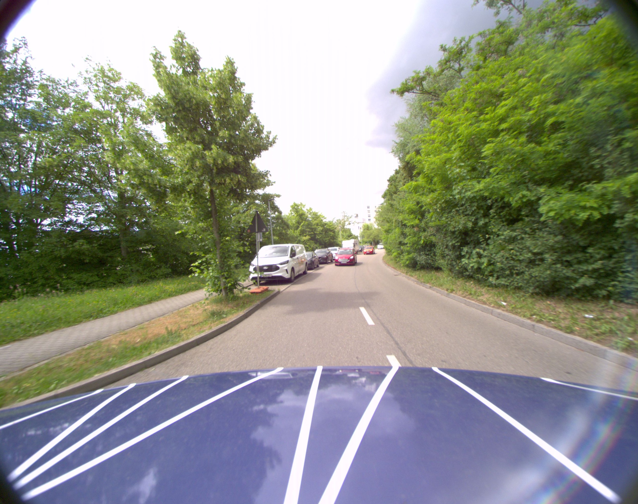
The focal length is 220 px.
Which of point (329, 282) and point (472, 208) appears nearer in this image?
point (472, 208)

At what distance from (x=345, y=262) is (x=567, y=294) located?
16984mm

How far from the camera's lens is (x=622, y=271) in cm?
341

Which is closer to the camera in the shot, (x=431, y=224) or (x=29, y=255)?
(x=431, y=224)

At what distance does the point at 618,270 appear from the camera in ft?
11.4

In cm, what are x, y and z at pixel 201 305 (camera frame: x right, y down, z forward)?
(-358, 153, 678)

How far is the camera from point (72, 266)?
1271 centimetres

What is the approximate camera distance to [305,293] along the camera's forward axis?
8.82 metres

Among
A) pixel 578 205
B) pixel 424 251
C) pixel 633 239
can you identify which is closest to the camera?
pixel 633 239

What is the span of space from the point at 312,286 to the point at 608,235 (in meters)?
8.80

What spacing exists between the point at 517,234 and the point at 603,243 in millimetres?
1576

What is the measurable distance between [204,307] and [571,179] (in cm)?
907

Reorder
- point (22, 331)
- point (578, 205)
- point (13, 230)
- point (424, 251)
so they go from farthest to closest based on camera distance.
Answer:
point (13, 230) > point (424, 251) > point (22, 331) > point (578, 205)

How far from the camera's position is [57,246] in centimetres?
1014

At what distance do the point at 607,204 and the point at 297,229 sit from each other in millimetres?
37604

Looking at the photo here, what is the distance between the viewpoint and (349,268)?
19.4m

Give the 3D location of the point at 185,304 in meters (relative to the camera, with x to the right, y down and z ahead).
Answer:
(-4.59, 1.70, 7.63)

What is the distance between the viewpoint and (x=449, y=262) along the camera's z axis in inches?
287

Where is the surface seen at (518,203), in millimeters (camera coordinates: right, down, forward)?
(3828, -989, 4325)

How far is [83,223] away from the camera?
16.0m

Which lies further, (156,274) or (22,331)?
(156,274)

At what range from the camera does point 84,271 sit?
38.2 feet

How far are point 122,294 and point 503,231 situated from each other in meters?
12.2
